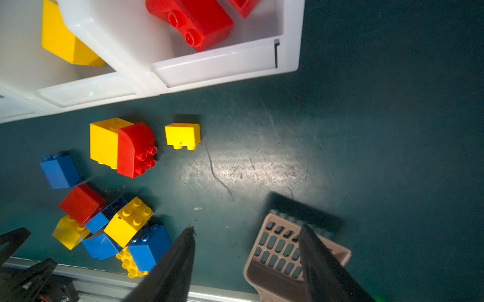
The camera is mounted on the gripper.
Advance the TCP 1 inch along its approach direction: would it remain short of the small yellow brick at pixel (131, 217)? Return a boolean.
True
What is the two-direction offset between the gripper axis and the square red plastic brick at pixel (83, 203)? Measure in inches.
In the gripper's frame, pointing the fingers straight at the square red plastic brick at pixel (83, 203) calls for a shift of 8.1 inches to the left and 3.2 inches down.
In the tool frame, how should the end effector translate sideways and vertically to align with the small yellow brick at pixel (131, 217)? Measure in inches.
The in-plane displacement from the gripper axis to the small yellow brick at pixel (131, 217) amounts to 5.2 inches to the left and 3.2 inches down.
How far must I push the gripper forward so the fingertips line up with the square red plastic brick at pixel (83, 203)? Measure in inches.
Approximately 4.1 inches.
